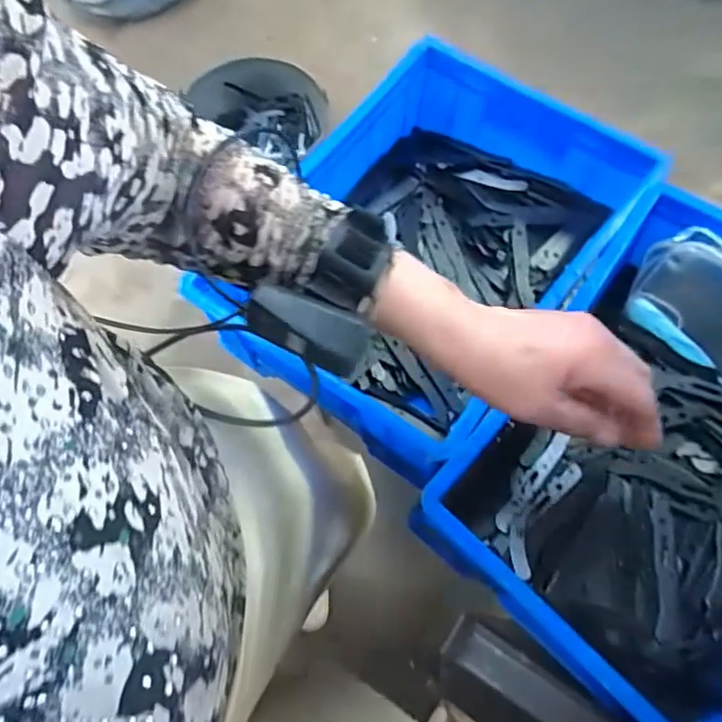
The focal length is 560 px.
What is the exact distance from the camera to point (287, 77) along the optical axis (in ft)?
4.392

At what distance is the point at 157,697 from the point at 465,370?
22.4 cm

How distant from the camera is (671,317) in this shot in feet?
1.892

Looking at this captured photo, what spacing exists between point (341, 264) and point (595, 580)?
381mm

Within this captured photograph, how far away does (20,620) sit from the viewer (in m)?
0.134

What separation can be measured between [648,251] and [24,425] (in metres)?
0.598

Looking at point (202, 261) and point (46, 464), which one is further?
point (202, 261)

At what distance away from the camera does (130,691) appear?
14.9 cm

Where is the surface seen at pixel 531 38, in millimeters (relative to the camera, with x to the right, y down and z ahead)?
(571, -1100, 1937)

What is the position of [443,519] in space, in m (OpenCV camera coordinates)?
(0.062, 0.123, 0.441)

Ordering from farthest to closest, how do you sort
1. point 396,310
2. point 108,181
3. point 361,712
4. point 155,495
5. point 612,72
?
point 612,72
point 361,712
point 396,310
point 108,181
point 155,495

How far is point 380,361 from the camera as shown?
599 millimetres

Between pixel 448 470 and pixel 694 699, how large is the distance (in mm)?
267

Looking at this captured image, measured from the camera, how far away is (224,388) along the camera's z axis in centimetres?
45.0

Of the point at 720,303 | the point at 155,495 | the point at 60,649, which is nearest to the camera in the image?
the point at 60,649

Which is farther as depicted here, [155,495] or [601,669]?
[601,669]

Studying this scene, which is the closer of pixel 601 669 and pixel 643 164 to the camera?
pixel 601 669

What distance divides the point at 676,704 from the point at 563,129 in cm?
55.3

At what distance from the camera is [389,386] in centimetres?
60.4

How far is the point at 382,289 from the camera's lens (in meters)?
0.320

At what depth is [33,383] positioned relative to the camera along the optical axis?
5.78 inches

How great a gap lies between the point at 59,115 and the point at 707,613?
58.3cm

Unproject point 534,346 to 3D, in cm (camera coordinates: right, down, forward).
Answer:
(9.5, -0.9, 31.8)
